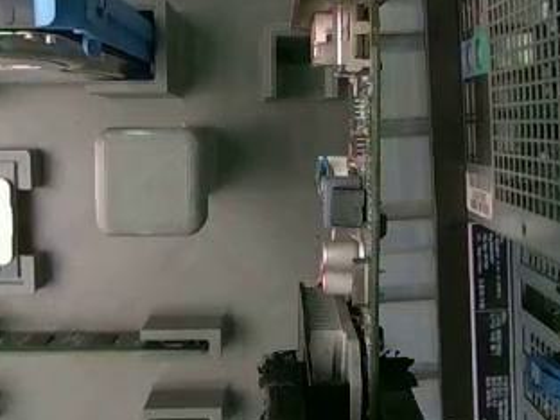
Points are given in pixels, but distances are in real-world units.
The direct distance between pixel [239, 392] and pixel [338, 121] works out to fourteen centimetres.
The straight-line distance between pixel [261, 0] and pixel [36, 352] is eighteen centimetres.
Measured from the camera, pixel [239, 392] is thirty-four centimetres away.
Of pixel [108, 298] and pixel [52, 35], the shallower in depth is pixel [52, 35].
